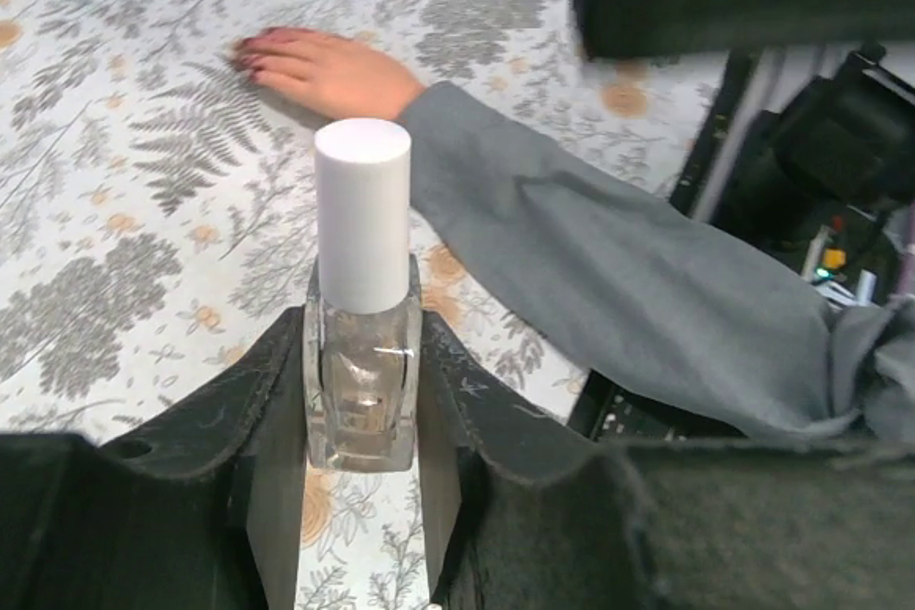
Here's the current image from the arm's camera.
Input: Cropping in from just one edge, from which edge, bottom or top, would the white cap at (362, 146) survive longer than the small polish bottle at (362, 302)?
Output: bottom
Input: To drag a selection box from the center of the small polish bottle at (362, 302) to the center of the white cap at (362, 146) in top-origin pixel coordinates, would the y displacement be negative or positive?
Output: negative
